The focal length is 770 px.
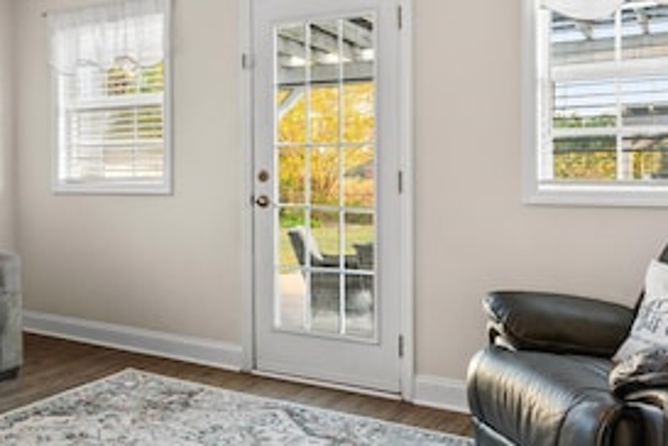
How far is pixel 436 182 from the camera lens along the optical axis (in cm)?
391

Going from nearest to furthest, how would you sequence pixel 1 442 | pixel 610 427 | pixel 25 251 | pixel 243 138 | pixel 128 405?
pixel 610 427 → pixel 1 442 → pixel 128 405 → pixel 243 138 → pixel 25 251

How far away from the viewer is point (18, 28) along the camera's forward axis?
4967 mm

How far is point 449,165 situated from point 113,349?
2.33 m

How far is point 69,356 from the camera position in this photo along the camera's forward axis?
4.42 m

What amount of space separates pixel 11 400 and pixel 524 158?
2651 millimetres

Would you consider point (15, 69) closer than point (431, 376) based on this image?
No

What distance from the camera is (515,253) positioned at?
12.4 ft

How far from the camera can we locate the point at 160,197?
459 cm

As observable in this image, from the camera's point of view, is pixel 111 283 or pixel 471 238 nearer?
pixel 471 238

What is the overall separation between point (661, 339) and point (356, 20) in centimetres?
208

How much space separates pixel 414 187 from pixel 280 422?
4.31ft

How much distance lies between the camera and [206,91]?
4.40 m

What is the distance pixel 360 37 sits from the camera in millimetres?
4032

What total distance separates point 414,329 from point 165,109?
1903 millimetres

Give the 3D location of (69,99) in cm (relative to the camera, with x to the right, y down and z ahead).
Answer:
(-176, -82, 485)

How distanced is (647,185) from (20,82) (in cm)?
379

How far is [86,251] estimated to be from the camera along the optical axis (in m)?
4.85

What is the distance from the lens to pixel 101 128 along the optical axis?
4792mm

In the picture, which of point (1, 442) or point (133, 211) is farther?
point (133, 211)

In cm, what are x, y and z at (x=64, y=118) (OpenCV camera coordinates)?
(-180, -70, 488)

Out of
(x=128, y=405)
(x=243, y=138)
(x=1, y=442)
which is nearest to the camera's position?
(x=1, y=442)

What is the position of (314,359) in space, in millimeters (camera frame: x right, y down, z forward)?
(-132, 717, 4229)
